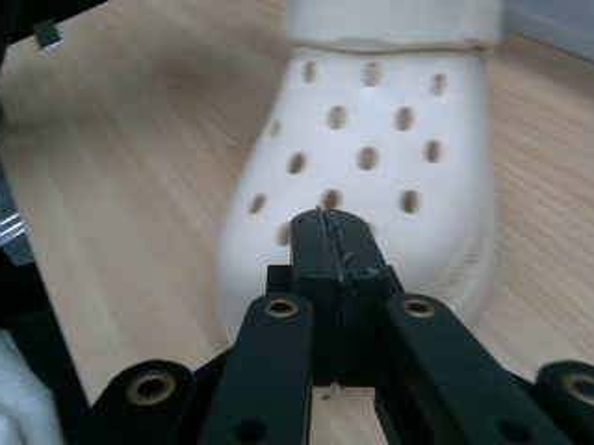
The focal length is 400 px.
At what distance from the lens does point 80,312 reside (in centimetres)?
19.9

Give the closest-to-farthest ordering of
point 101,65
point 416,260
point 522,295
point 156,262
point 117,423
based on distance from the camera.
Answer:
point 117,423, point 416,260, point 522,295, point 156,262, point 101,65

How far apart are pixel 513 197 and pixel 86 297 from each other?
22.2 centimetres

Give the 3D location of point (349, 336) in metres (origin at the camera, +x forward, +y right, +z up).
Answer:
(0.079, 0.010, -0.022)

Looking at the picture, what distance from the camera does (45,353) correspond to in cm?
21.5

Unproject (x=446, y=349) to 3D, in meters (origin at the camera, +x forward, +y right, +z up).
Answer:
(0.062, 0.023, -0.020)

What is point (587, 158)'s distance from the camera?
0.698 ft

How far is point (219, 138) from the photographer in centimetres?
25.8

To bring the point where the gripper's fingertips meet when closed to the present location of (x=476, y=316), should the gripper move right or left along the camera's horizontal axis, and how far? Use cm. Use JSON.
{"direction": "right", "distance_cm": 6.8}

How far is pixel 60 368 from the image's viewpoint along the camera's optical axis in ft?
0.68

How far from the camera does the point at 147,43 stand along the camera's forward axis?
33.6 cm

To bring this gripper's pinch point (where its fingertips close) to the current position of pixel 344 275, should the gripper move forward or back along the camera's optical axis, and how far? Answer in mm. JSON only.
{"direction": "back", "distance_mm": 32}

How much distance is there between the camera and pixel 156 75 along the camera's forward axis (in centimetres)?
30.7

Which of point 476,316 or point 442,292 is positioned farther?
point 476,316

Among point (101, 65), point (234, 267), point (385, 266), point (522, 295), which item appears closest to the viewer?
point (385, 266)

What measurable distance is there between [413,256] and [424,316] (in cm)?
6.4

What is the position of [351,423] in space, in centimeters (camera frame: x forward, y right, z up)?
(15.5, 2.1, -7.8)

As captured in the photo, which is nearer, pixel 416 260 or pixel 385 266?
pixel 385 266

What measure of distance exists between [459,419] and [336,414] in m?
0.12

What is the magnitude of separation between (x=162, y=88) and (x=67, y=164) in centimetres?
8.7

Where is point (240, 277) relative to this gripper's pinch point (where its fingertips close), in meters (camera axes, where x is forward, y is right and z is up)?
(0.039, -0.029, -0.014)

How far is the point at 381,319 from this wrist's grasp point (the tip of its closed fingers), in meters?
0.04

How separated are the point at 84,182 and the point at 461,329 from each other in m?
0.25

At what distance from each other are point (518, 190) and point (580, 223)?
0.03 m

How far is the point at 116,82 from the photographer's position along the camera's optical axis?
309 millimetres

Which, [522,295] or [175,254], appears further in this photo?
[175,254]

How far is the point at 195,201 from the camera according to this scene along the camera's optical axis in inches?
9.05
